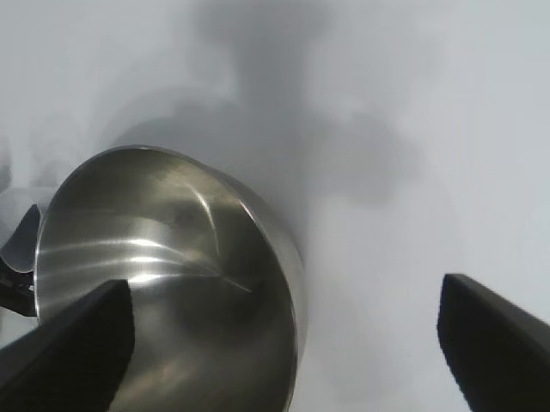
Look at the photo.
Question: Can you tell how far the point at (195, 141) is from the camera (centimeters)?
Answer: Approximately 33.9 cm.

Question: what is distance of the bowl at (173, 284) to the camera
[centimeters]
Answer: Approximately 33.7 cm.

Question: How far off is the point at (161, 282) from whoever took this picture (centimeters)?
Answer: Approximately 33.9 cm.

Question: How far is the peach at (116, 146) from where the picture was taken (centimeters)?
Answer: Not visible.

